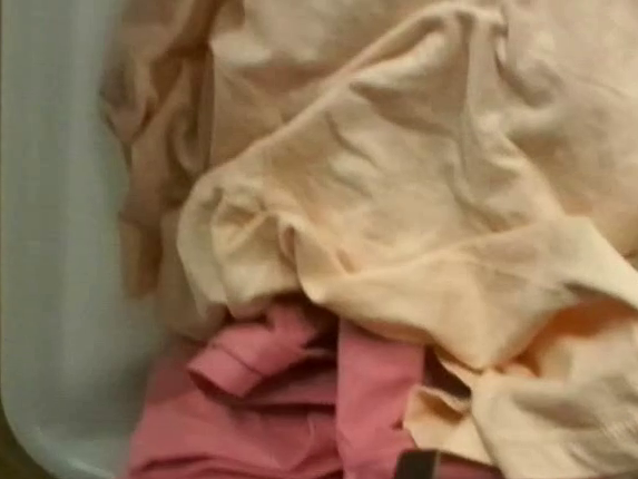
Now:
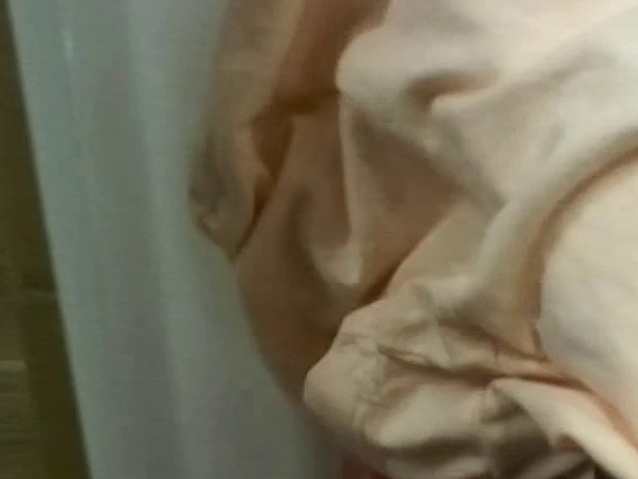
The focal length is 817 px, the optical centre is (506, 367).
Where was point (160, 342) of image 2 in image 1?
[59, 140]
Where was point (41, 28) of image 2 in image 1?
out of view
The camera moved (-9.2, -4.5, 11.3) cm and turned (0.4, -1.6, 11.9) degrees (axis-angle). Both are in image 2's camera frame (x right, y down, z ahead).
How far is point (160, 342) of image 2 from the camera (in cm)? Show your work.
Match in image 1: (59, 140)
Lens distortion: small
With the camera's turn undone = (59, 140) rotated by (-0.4, 1.6, -11.9) degrees = (53, 243)
Disparity in x = 53 - 160 = -107 px
Pixels from centre = 53 - 506 = -453 px
Depth = (focal length * move right - pixels from centre * move ahead) / disparity = (817 * (-9.2) - (-453) * 11.3) / (-107) = (-7516.4 - (-5118.9)) / (-107) = -2397.5 / (-107) = 22.4 cm
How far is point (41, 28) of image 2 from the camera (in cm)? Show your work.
Match in image 1: out of view, so can't triangulate
Depth by eye: about 17.8 cm
